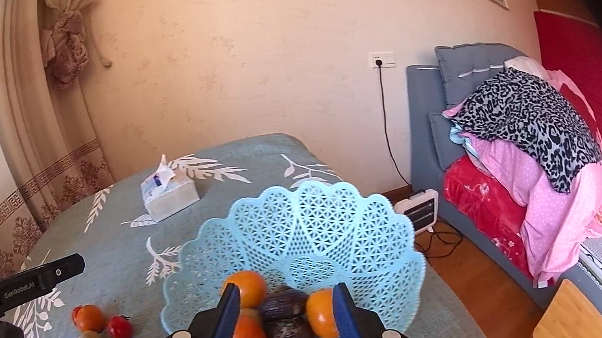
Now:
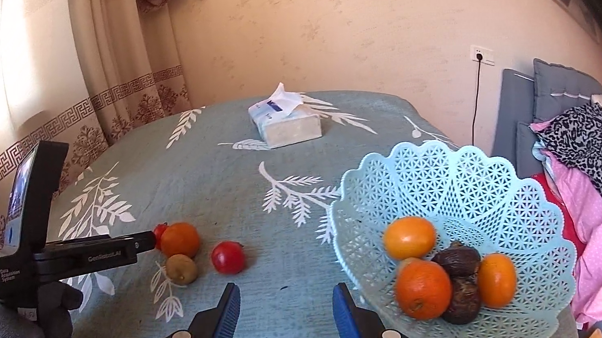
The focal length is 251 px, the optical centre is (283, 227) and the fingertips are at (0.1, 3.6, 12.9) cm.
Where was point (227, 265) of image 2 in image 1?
[117, 335]
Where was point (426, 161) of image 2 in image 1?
[268, 209]
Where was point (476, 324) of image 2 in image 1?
out of view
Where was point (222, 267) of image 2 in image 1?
[115, 337]
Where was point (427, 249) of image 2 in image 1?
[257, 297]
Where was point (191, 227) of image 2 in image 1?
[95, 308]
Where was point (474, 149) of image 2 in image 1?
[314, 182]
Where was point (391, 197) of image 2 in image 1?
[236, 253]
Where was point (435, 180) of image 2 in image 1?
[281, 224]
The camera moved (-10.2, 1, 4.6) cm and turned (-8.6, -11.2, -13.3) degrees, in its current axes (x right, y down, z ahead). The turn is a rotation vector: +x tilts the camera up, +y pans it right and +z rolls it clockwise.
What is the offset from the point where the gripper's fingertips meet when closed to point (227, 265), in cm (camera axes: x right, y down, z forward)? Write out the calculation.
In image 1: (117, 335)
Lens distortion: too large to triangulate
Estimated depth ≈ 20.1 cm
Right of the camera = (x − centre x) × depth / focal length = (227 − 283) × 20.1 / 251 = -4.5 cm
Down from the camera = (y − centre y) × depth / focal length = (265 − 227) × 20.1 / 251 = 3.0 cm
Offset = (right, down, depth) − fingertips = (-4.5, 3.0, 20.1) − (0.1, 3.6, 12.9) = (-4.6, -0.6, 7.2) cm
Would closing now pinch that exact spot? no
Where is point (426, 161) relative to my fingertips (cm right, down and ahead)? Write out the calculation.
In image 1: (268, 209)
Lens distortion: too large to triangulate
Estimated depth ≈ 22.3 cm
Right of the camera ≈ 14.9 cm
Down from the camera ≈ -6.8 cm
Offset = (right, down, depth) − fingertips = (14.9, -6.8, 22.3) − (0.1, 3.6, 12.9) = (14.8, -10.4, 9.4) cm
Would closing now pinch that exact spot? no
